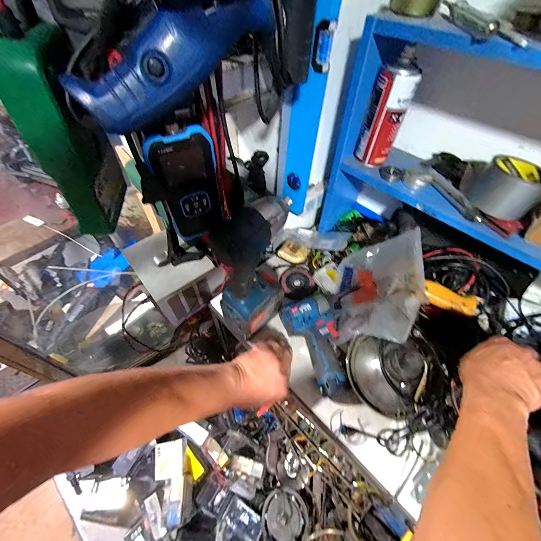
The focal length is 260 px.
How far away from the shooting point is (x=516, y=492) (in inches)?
9.01

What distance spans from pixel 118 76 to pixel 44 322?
74.96 inches

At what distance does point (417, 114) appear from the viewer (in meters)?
0.52

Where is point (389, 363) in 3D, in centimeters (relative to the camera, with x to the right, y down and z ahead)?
(19.3, 15.1, 42.0)

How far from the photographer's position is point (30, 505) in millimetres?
1051

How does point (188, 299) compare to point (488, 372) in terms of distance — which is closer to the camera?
point (488, 372)

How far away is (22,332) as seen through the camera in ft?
5.00

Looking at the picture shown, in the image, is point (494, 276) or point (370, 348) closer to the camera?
point (370, 348)

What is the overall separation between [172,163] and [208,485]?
4.003ft

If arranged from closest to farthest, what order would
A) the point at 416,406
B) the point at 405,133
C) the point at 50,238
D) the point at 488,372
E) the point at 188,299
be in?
the point at 488,372 → the point at 416,406 → the point at 405,133 → the point at 188,299 → the point at 50,238

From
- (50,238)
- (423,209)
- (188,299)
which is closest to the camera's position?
(423,209)

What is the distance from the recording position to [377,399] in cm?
44.6

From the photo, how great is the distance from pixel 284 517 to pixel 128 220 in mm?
1435

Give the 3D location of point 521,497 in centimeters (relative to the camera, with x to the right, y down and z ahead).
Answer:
(22.0, 19.9, 22.7)

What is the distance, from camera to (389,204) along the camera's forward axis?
68.0 centimetres

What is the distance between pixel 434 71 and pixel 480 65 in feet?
0.23

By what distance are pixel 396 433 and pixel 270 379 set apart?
0.23 metres

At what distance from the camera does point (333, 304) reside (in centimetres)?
54.5

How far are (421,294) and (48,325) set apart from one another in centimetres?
199.5

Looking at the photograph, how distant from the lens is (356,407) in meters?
0.46

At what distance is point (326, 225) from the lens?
0.69 meters

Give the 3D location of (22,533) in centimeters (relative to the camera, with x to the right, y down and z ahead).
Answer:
(-97.0, 102.4, 101.0)

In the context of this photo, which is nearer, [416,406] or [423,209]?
[416,406]
